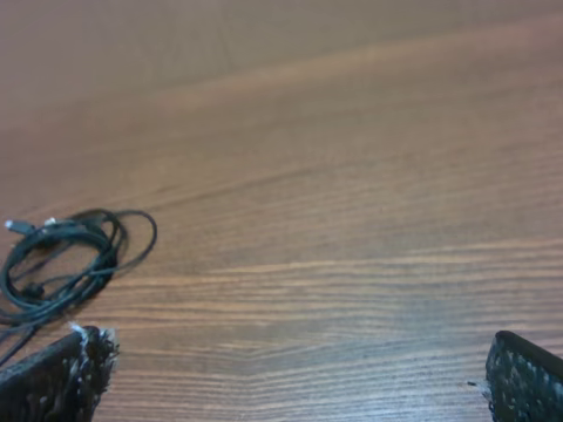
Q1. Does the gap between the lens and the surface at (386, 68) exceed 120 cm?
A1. no

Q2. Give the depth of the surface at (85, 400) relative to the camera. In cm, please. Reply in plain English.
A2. The surface at (85, 400) sits about 8.5 cm away.

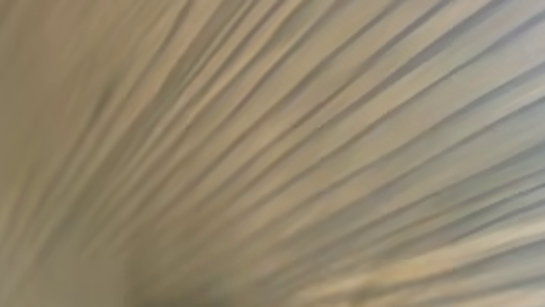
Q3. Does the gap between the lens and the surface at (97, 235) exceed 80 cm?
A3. no

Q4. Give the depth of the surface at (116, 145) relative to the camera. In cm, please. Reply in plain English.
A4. The surface at (116, 145) sits about 30.8 cm away.

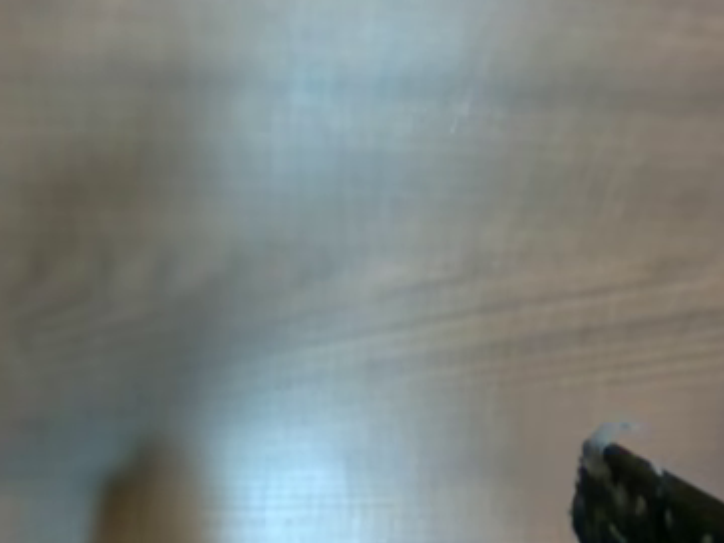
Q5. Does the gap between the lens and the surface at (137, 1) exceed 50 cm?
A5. no

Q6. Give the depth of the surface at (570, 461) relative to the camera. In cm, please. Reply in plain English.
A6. The surface at (570, 461) sits about 38.1 cm away.

